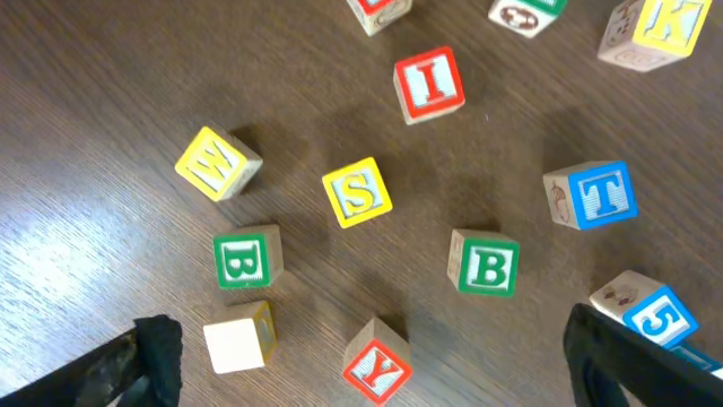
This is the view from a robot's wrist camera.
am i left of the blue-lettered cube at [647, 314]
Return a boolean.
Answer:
true
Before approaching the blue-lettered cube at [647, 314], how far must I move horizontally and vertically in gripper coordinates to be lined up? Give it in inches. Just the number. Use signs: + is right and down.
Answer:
(6.1, 2.7)
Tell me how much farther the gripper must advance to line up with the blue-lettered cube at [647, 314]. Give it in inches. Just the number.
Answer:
3.1
